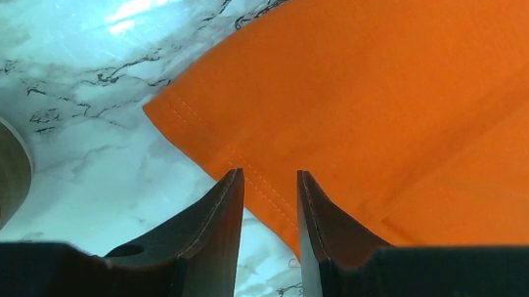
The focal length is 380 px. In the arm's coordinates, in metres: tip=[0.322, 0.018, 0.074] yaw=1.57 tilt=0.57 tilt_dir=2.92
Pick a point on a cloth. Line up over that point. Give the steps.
Cloth: pixel (425, 79)
Going straight down, the gripper lands at: (259, 134)
Error right in the image ≈ 0.090 m
Error up in the image ≈ 0.025 m
Image right, in the arm's axes = (cos(yaw), sin(yaw)) = (cos(1.57), sin(1.57)) = (0.001, 1.000)
Image up, in the arm's axes = (-sin(yaw), cos(yaw)) = (-1.000, 0.001)
Move = error right × image right + error up × image up = 0.090 × (0.001, 1.000) + 0.025 × (-1.000, 0.001) = (-0.025, 0.090) m
Target = tip + move = (0.322, 0.018) + (-0.025, 0.090) = (0.297, 0.108) m
Length of the move = √((-0.025)² + 0.090²) = 0.093 m
Lined up already (within 0.02 m)? 0.093 ≥ 0.02, so no
